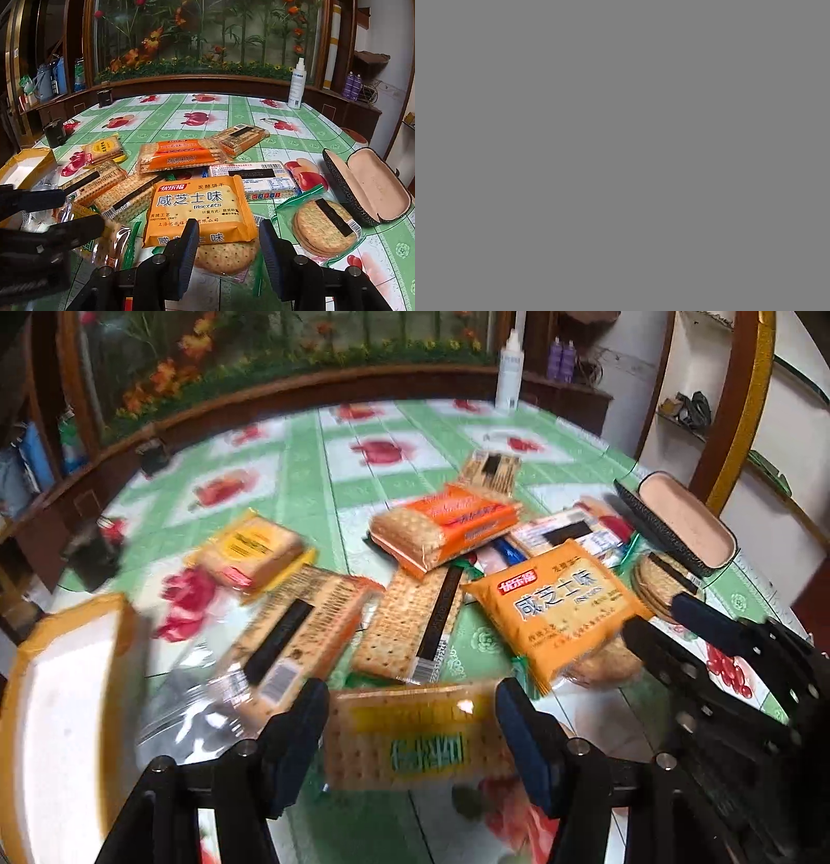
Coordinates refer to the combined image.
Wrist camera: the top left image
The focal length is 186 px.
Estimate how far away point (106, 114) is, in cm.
45.6
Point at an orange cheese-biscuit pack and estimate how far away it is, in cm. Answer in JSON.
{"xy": [197, 208], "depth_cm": 15.7}
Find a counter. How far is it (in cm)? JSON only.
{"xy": [291, 117], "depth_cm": 48.1}
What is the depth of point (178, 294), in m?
0.06
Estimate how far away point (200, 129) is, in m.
0.37
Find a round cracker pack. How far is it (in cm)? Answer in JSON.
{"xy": [227, 256], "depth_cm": 14.4}
